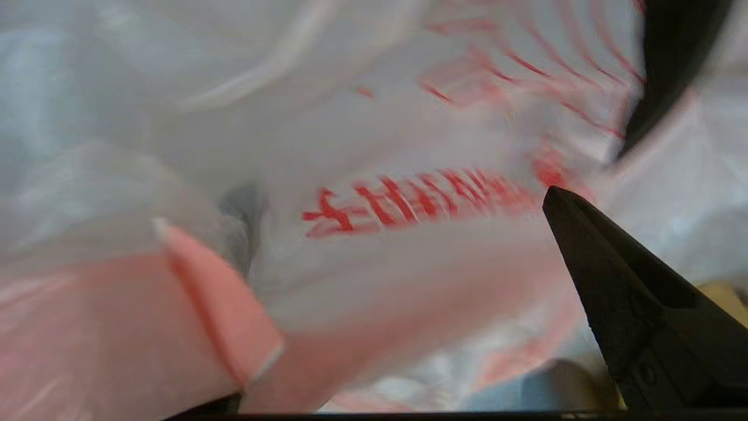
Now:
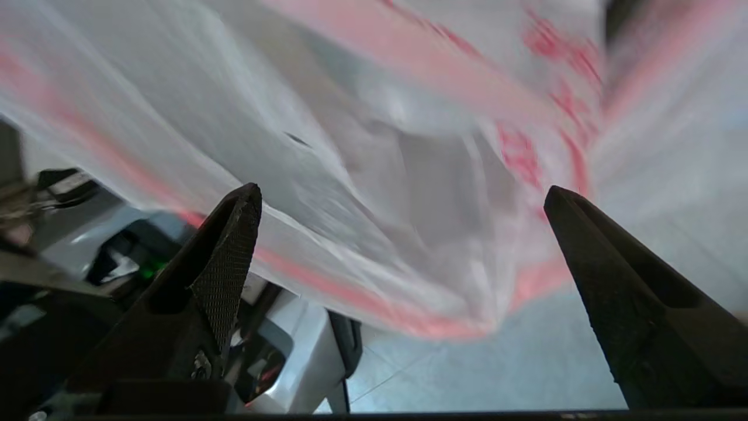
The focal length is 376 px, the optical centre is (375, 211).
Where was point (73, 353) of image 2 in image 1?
out of view
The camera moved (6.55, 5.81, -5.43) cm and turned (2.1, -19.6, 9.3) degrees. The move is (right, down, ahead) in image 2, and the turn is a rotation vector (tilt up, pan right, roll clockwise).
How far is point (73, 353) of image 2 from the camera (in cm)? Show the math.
Same point in image 1: out of view, so can't triangulate
Depth: about 29.3 cm
